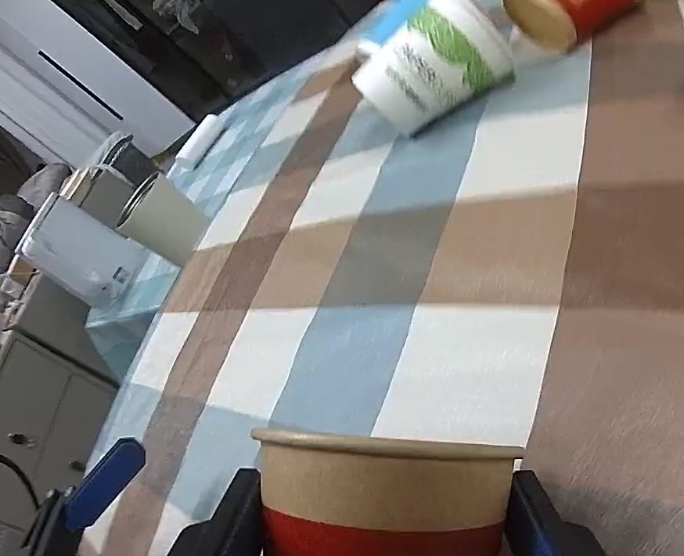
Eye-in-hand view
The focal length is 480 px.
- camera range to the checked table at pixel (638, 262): 16.2 centimetres
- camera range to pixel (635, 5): 26.8 centimetres
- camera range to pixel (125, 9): 305.4 centimetres
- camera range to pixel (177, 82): 360.1 centimetres
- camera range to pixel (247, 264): 36.0 centimetres
